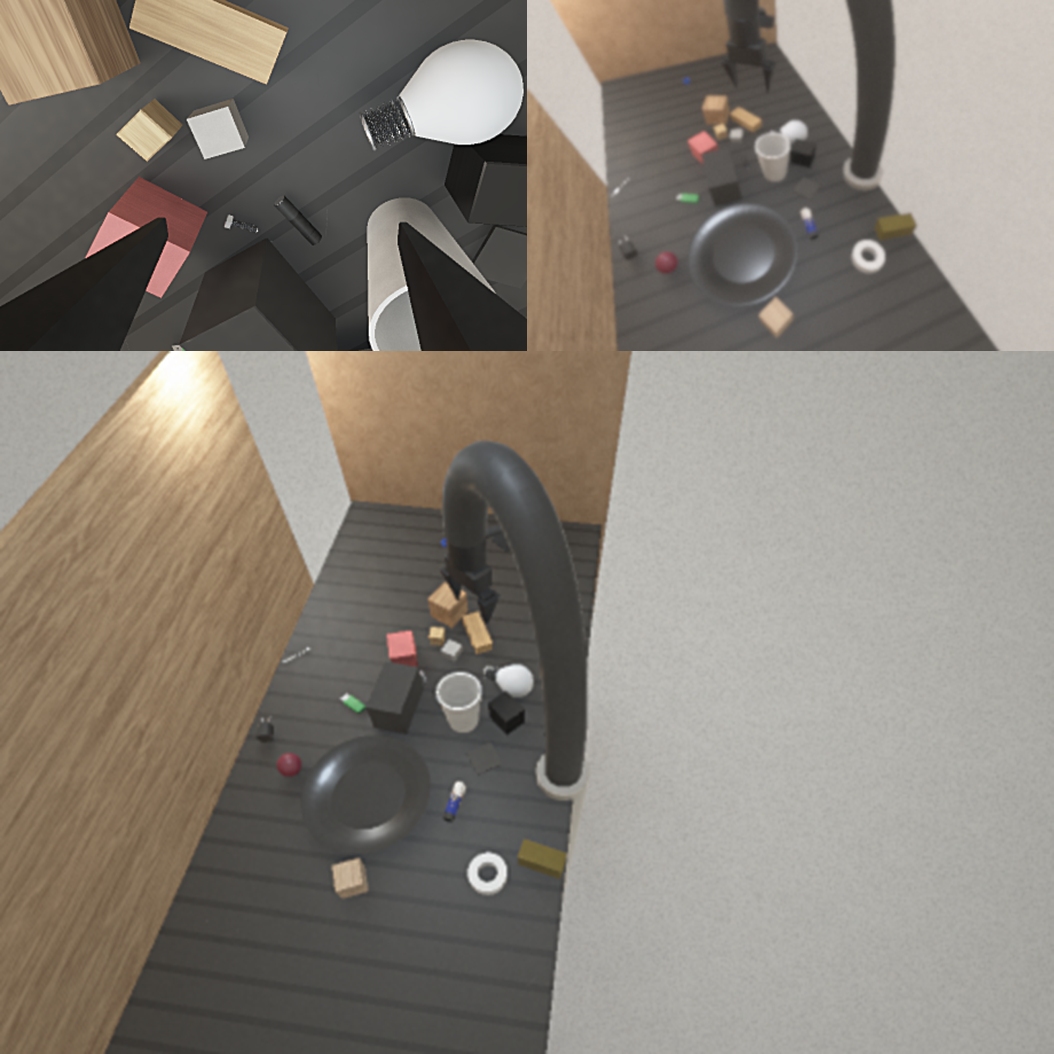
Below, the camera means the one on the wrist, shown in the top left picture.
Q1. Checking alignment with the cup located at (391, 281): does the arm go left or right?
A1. Right

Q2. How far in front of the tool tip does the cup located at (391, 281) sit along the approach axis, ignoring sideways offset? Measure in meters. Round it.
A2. 0.07 m

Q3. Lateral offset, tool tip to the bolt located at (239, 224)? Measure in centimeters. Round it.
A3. 5 cm left

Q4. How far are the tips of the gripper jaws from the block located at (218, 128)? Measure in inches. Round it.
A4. 6 in

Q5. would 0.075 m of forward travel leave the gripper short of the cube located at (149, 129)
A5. Yes

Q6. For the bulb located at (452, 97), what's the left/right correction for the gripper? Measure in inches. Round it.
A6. 3 in right

